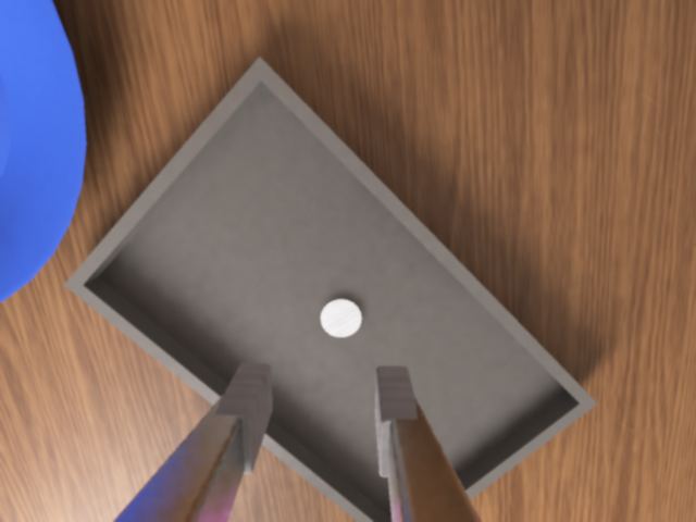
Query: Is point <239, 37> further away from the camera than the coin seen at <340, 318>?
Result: no
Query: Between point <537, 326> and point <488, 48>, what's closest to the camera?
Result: point <488, 48>
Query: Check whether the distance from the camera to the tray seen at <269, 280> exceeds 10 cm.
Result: yes
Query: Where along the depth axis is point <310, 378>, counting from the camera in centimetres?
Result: 25.5 cm
